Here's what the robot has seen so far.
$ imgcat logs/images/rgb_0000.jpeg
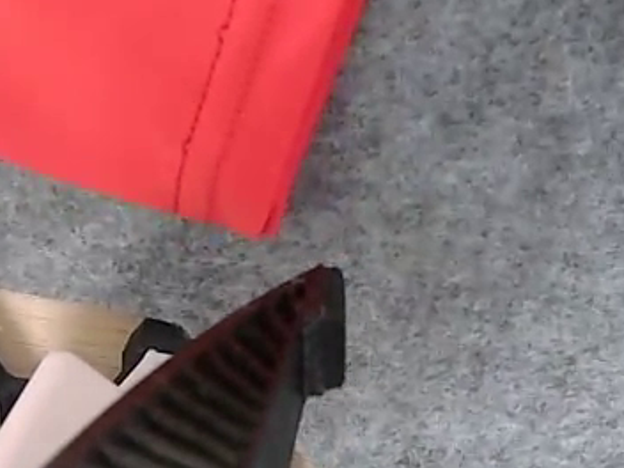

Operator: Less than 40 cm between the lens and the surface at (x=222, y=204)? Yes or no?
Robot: yes
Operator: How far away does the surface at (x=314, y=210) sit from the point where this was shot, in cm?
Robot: 16.6 cm
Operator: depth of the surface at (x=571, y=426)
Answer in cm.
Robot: 18.6 cm
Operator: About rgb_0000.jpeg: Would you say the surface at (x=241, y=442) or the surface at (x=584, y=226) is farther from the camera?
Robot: the surface at (x=584, y=226)
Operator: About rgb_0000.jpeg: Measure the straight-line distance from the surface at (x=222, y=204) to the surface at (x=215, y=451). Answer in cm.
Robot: 7.5 cm
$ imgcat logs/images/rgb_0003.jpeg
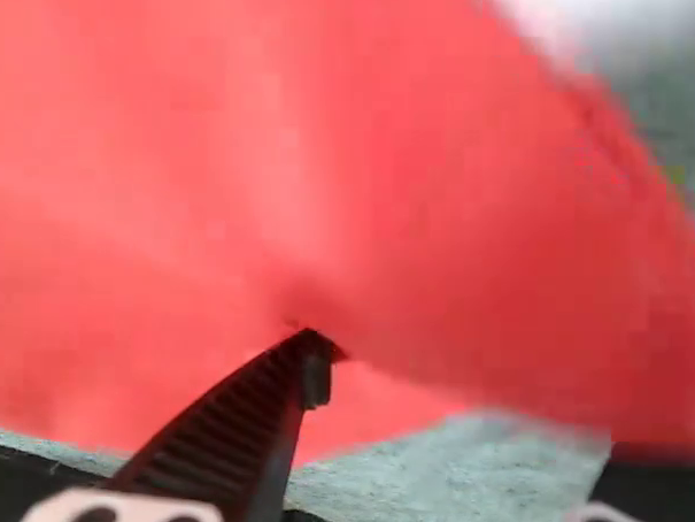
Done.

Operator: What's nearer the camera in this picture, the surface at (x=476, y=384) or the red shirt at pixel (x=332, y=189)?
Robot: the red shirt at pixel (x=332, y=189)
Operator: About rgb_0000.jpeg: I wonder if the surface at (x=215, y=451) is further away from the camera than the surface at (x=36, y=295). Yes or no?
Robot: no
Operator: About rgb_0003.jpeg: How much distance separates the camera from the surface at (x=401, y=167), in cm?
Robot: 8.9 cm
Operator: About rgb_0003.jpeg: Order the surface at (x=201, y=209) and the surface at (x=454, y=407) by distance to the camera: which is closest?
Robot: the surface at (x=201, y=209)
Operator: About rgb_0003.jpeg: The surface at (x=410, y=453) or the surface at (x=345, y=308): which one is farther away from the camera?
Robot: the surface at (x=410, y=453)
